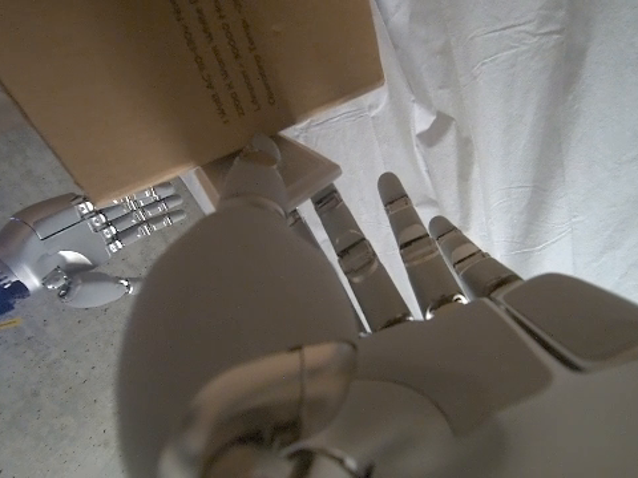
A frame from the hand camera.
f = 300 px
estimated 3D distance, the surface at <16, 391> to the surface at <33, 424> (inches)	3
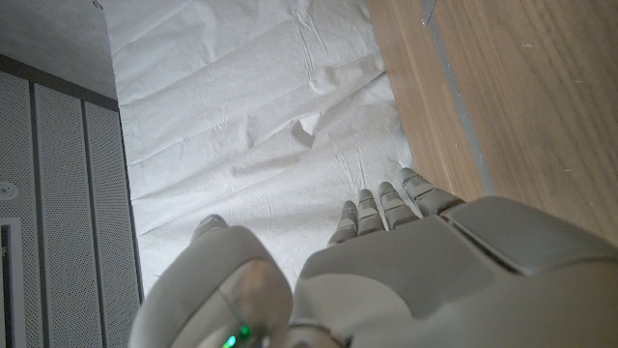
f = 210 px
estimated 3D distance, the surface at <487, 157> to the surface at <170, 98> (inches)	32
